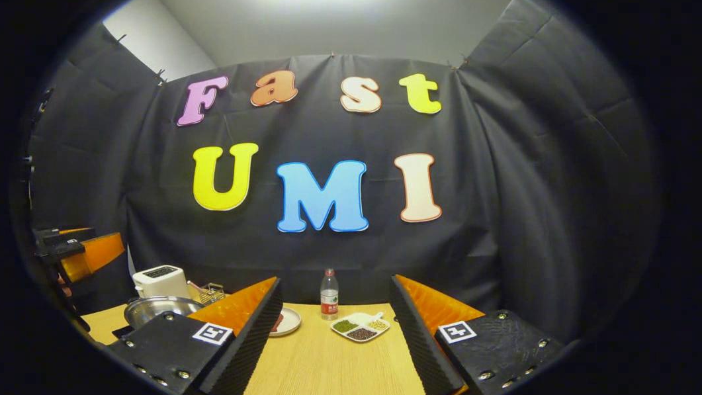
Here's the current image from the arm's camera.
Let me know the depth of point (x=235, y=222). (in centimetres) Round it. 76 centimetres
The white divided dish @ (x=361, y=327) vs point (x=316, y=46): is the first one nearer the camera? yes
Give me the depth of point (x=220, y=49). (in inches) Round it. 62 inches
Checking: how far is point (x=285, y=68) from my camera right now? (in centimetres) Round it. 87 centimetres
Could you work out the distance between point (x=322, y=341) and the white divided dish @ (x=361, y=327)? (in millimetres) 133 millimetres
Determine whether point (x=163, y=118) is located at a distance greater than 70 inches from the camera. no
